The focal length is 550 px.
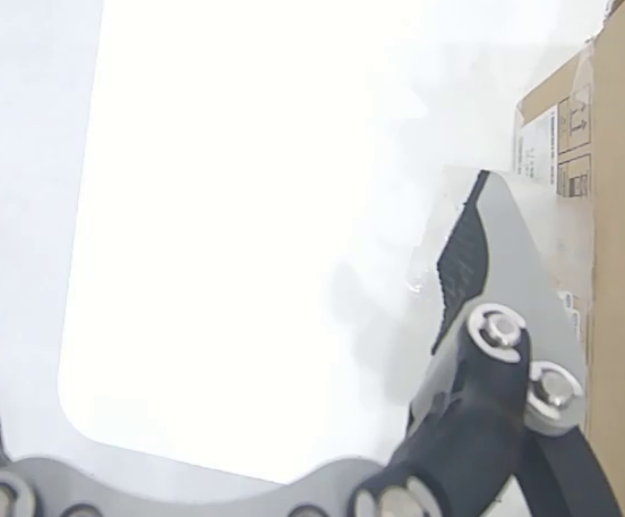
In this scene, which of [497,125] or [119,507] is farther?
[497,125]

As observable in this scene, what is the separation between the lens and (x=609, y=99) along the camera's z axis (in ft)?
0.892

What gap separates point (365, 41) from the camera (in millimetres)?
466

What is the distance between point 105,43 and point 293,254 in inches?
10.68

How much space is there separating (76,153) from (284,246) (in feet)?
2.692

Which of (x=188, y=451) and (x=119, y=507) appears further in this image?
(x=188, y=451)

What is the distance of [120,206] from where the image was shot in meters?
0.483

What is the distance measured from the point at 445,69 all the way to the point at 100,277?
0.355m

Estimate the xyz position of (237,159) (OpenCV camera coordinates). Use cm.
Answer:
(-6.5, -8.7, 47.6)

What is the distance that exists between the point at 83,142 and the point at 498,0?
0.918 meters

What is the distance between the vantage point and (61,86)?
110.0 centimetres

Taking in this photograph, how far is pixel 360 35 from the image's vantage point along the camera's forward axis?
0.466 meters

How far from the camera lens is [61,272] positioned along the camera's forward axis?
1.113 metres

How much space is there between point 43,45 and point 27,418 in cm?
82.6

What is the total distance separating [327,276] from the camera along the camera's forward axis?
476mm

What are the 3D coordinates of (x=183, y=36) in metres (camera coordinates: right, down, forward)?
(-0.116, -0.205, 0.474)

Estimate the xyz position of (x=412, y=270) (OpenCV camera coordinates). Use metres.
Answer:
(0.080, 0.008, 0.473)

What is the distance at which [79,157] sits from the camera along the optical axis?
43.48 inches

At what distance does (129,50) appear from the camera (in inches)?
18.80

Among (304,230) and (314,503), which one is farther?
(304,230)

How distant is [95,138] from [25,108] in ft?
2.611
